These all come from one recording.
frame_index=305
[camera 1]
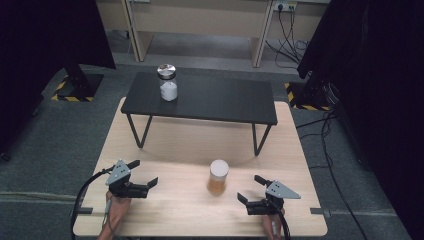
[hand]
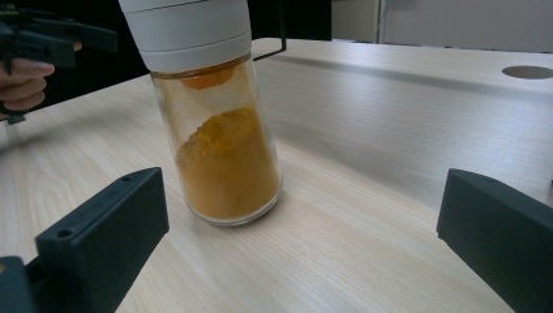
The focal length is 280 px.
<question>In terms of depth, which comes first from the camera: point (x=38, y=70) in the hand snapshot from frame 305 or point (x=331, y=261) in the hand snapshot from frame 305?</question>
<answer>point (x=331, y=261) in the hand snapshot from frame 305</answer>
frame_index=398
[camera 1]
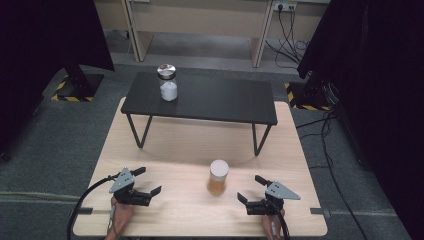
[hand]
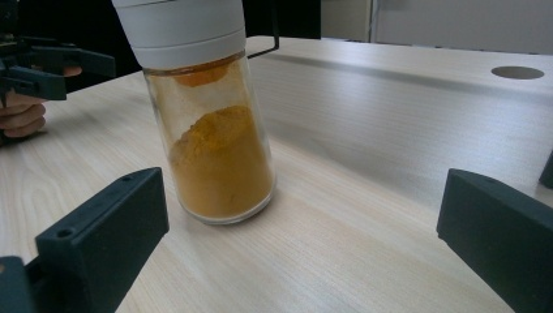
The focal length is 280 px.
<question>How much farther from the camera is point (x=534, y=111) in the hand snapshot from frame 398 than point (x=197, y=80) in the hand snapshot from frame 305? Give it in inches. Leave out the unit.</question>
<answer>5</answer>
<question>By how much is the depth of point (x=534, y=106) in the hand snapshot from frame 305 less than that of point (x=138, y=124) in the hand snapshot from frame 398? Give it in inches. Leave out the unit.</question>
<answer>3</answer>
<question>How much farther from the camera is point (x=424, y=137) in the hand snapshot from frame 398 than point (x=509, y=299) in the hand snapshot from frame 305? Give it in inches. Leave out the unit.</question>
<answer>8</answer>
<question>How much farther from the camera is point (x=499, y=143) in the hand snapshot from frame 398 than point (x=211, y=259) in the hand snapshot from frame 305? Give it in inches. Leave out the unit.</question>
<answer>3</answer>
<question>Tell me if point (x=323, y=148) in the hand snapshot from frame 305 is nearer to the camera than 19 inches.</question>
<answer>Yes.</answer>
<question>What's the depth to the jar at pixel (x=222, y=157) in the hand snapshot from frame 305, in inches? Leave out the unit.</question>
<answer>7</answer>
